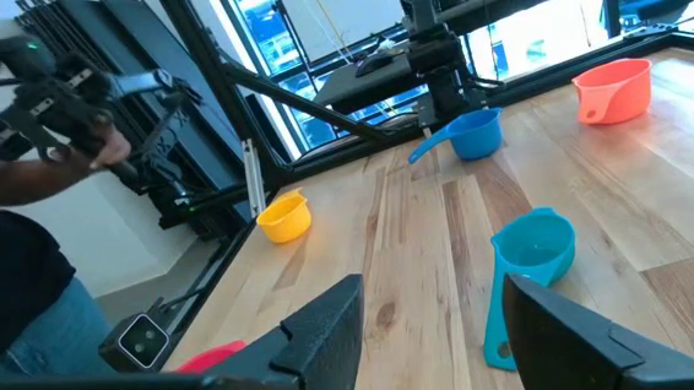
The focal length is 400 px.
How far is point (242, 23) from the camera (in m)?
3.464
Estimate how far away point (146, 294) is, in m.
2.820
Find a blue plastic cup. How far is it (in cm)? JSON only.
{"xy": [532, 243], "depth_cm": 32.6}
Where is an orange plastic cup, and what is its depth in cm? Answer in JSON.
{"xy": [608, 90], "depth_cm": 46.5}
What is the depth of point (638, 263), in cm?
29.2
